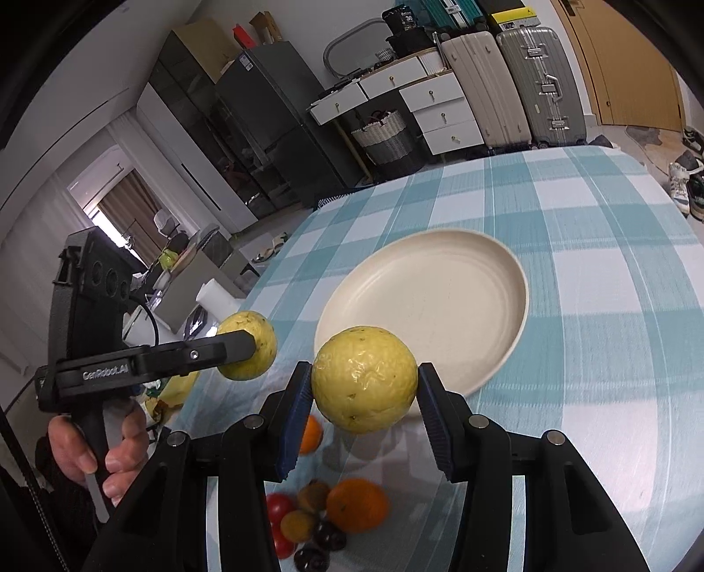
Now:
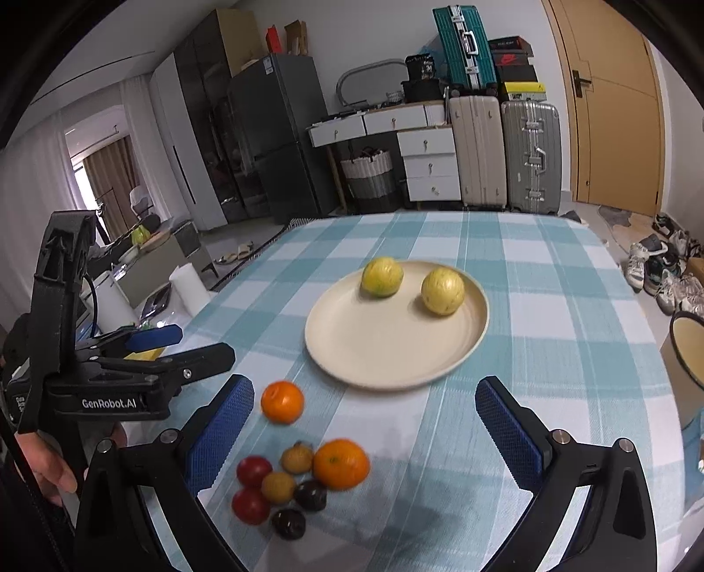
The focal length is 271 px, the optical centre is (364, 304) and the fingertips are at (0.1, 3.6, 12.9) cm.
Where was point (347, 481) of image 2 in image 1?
[364, 525]
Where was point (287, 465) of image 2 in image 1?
[306, 504]
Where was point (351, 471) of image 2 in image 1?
[364, 519]
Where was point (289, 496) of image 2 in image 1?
[308, 537]
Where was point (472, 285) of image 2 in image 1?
[502, 251]
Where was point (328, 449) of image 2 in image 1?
[339, 495]
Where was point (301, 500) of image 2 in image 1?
[319, 542]
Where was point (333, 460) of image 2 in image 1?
[345, 508]
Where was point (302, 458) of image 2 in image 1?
[317, 499]
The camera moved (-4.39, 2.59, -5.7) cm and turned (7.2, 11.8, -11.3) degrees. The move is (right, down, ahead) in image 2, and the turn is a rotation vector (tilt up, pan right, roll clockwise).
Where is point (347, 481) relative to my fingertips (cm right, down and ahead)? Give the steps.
Match in image 1: (364, 525)
Lens distortion: too large to triangulate
Depth by eye ≈ 16.3 cm
Right of the camera ≈ -1.2 cm
Down from the camera ≈ 12.6 cm
From the fingertips = (right, down, depth) − fingertips = (-1.2, 12.6, 16.3) − (0.1, 3.6, 12.9) = (-1.3, 9.0, 3.4) cm
Between the fingers? no
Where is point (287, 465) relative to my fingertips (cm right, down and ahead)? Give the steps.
Match in image 1: (306, 504)
Lens distortion: too large to triangulate
Depth by eye ≈ 18.2 cm
Right of the camera ≈ -6.1 cm
Down from the camera ≈ 12.9 cm
From the fingertips = (right, down, depth) − fingertips = (-6.1, 12.9, 18.2) − (0.1, 3.6, 12.9) = (-6.2, 9.3, 5.3) cm
Between the fingers? no
